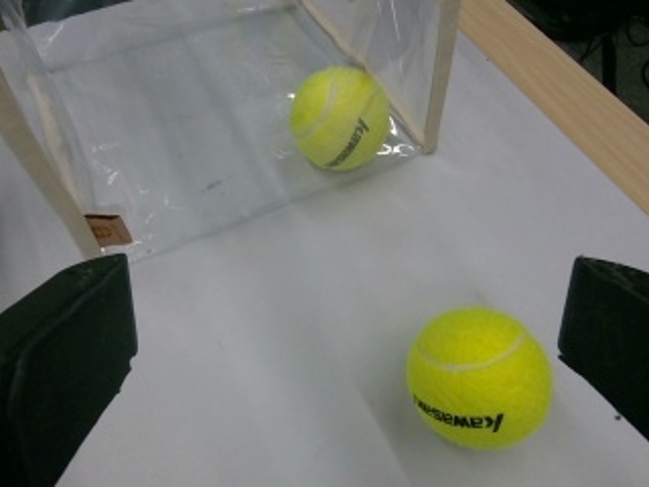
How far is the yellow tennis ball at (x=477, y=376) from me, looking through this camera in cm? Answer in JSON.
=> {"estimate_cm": 19.0}
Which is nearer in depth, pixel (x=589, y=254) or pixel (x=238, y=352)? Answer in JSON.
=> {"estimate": "pixel (x=238, y=352)"}
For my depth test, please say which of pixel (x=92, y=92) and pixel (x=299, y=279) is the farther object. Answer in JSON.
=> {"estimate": "pixel (x=92, y=92)"}
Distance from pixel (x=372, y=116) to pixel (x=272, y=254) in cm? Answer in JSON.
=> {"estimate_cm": 10.6}
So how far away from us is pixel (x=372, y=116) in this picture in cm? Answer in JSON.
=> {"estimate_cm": 27.1}
